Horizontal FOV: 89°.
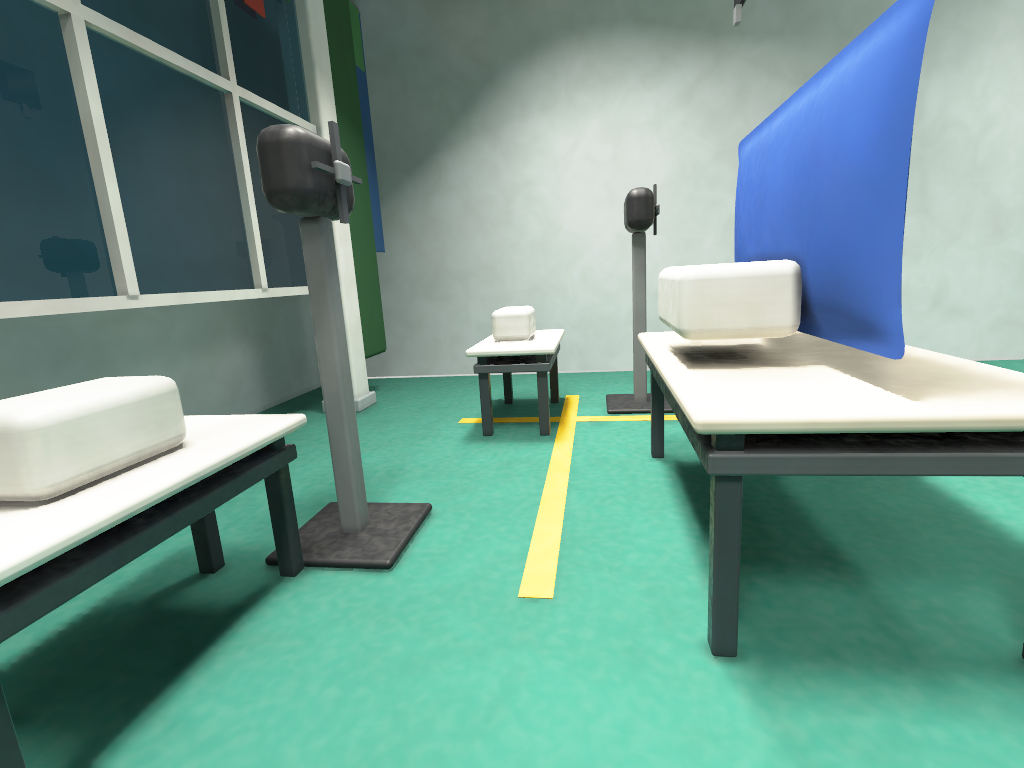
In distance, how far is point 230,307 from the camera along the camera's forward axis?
4.41 m

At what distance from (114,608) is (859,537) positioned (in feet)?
9.19

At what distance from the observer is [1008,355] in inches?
201.66

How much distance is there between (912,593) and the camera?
167.8 cm

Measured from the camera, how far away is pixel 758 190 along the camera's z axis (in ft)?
6.72

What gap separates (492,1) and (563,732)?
6100 mm

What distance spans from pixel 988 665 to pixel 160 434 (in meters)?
2.37

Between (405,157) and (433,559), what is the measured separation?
15.866ft

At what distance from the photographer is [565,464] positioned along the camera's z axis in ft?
9.78

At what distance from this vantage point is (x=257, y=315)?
4762 millimetres

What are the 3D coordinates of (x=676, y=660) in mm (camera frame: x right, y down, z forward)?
(461, 775, 1454)

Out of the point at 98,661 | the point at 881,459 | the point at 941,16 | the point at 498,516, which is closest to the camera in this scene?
the point at 881,459

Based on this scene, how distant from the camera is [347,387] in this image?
7.018ft

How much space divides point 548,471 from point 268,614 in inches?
61.16

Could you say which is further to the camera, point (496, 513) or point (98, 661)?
point (496, 513)

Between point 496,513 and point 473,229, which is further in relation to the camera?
point 473,229

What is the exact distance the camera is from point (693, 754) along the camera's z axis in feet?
3.84

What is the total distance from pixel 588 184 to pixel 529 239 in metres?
0.82

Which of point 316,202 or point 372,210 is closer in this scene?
point 316,202

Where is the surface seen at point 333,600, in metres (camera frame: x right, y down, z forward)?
(-0.630, 0.764, 1.829)

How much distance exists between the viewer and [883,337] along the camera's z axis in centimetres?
133.0

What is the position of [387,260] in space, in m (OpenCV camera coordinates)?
(-1.416, -1.404, 5.897)

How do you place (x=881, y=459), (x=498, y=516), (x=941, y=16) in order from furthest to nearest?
(x=941, y=16) > (x=498, y=516) > (x=881, y=459)
